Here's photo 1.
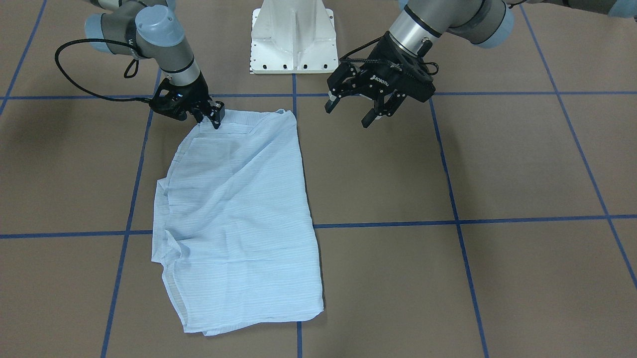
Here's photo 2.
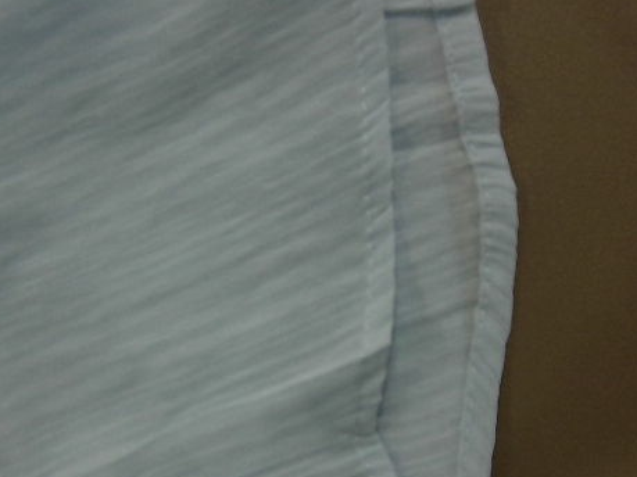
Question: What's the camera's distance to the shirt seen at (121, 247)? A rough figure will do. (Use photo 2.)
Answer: Roughly 15 centimetres from the viewpoint.

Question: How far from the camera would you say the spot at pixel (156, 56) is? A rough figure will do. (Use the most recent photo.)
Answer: I'd estimate 15 centimetres.

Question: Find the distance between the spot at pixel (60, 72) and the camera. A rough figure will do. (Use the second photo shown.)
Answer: 15 centimetres.

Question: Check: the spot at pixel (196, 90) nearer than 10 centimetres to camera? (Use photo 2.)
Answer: No.

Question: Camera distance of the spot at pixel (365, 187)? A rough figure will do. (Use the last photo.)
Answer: It's 15 centimetres away.

